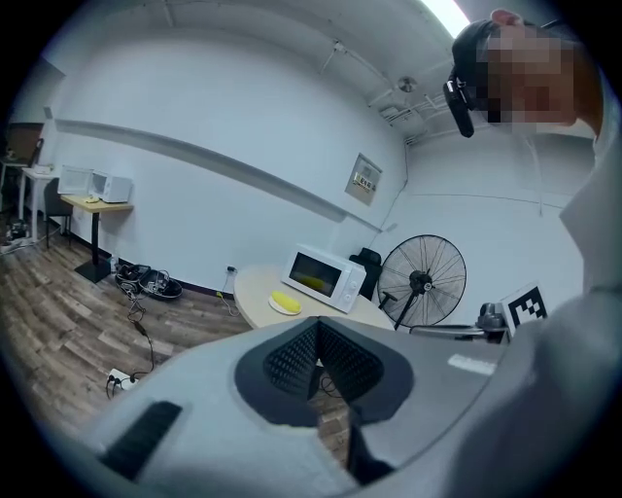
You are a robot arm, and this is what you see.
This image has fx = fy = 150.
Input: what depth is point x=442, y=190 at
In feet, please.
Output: roughly 4.6ft
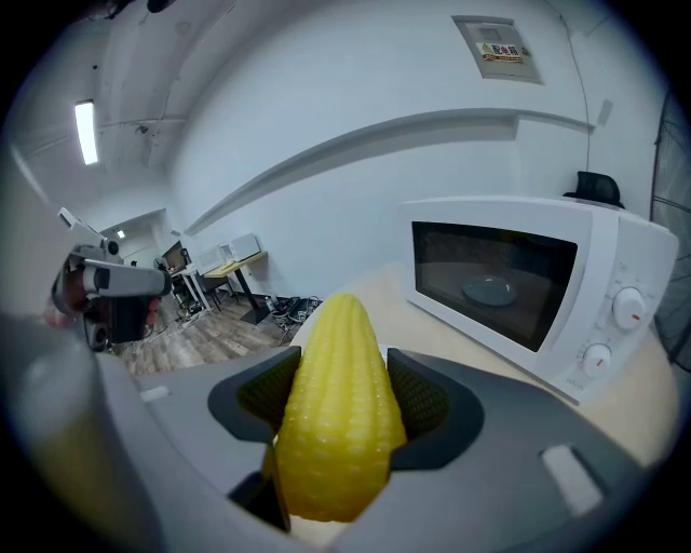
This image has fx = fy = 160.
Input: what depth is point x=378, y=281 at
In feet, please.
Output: roughly 1.9ft
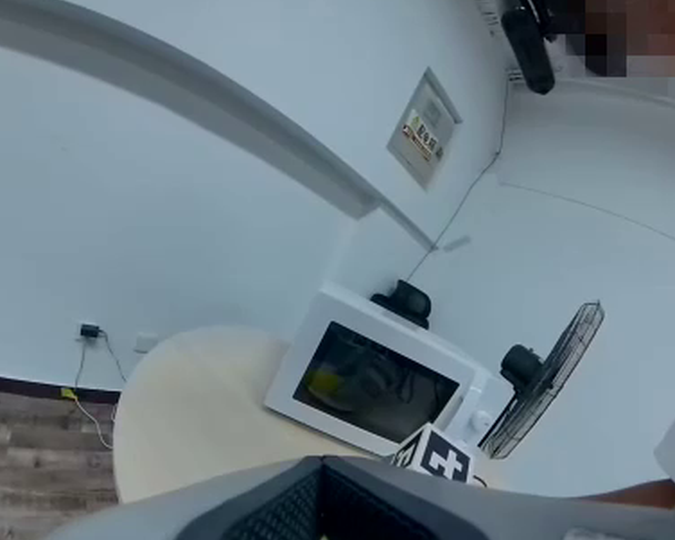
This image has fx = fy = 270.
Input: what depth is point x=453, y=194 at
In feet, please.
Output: roughly 6.0ft
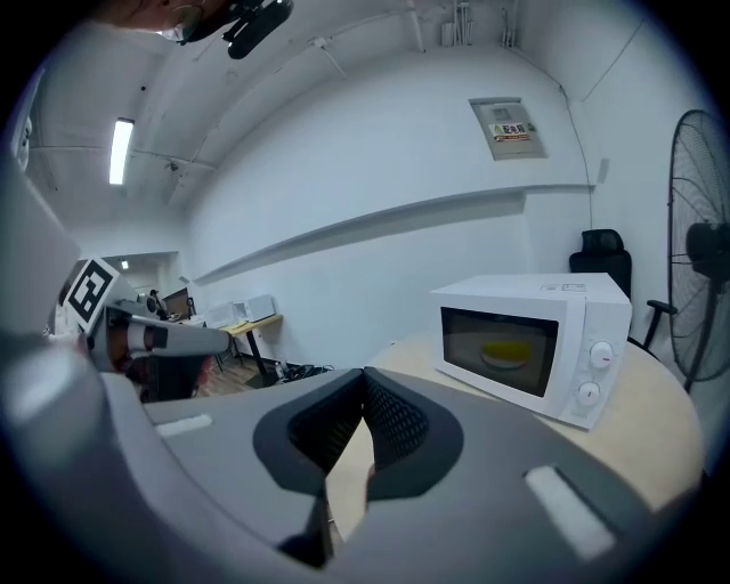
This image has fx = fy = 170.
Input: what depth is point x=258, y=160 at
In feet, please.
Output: roughly 4.9ft
